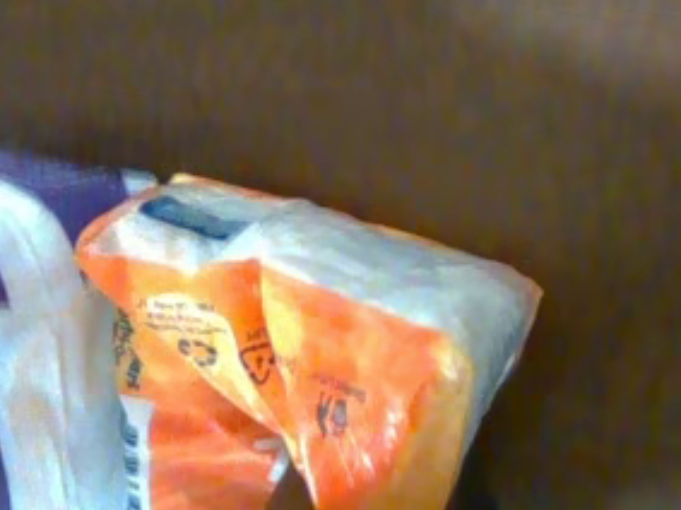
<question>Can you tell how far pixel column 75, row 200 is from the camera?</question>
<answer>Looks like 10.2 cm.</answer>
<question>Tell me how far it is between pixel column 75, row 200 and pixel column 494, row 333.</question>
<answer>Around 5.7 cm, point to point.</answer>
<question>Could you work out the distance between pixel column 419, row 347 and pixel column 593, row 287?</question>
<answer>Close to 2.3 cm.</answer>
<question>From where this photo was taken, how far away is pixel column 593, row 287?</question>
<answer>I'd estimate 8.3 cm.</answer>
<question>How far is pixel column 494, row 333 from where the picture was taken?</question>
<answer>That's 7.7 cm.</answer>
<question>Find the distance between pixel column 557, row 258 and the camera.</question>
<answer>That's 8.4 cm.</answer>
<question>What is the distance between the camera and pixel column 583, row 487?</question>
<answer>The camera is 9.1 cm from pixel column 583, row 487.</answer>
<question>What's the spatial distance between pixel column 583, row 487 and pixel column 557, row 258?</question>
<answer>Roughly 2.8 cm in a straight line.</answer>
